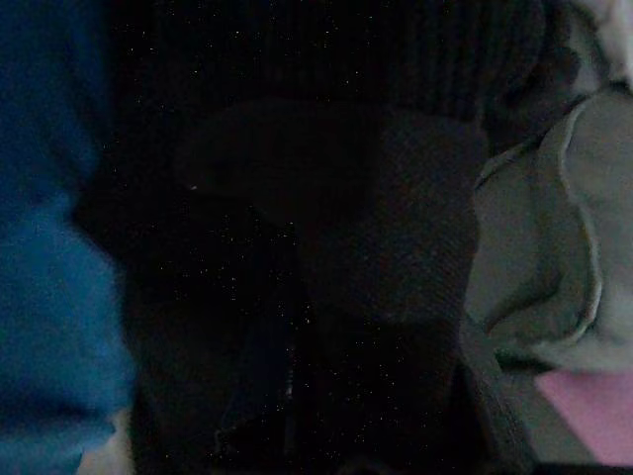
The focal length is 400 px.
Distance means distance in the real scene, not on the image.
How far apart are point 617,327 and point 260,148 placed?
337 millimetres

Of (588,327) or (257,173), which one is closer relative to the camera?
(257,173)

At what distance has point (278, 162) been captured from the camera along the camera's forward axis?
6.1cm

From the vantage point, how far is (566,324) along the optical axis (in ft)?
1.089

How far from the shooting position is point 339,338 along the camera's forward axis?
2.32 inches

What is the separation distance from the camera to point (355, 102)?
0.055m

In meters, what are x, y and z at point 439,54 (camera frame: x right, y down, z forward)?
(0.017, -0.024, 0.054)

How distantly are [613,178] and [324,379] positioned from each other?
33.2 centimetres

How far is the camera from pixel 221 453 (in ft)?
0.194

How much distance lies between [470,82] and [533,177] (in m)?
0.359

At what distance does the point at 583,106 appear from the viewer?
33.0 centimetres

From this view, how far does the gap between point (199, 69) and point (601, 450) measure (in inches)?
15.51

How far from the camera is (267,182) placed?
62 mm

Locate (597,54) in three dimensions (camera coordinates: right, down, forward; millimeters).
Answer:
(235, -148, 334)

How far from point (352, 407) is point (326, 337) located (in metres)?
0.010

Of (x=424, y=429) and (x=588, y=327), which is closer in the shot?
(x=424, y=429)

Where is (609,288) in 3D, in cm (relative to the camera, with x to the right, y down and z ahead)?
(21.9, 4.2, 29.7)

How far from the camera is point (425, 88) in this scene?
54 mm

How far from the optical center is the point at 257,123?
0.063 metres

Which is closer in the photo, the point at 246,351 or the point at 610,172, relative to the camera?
the point at 246,351
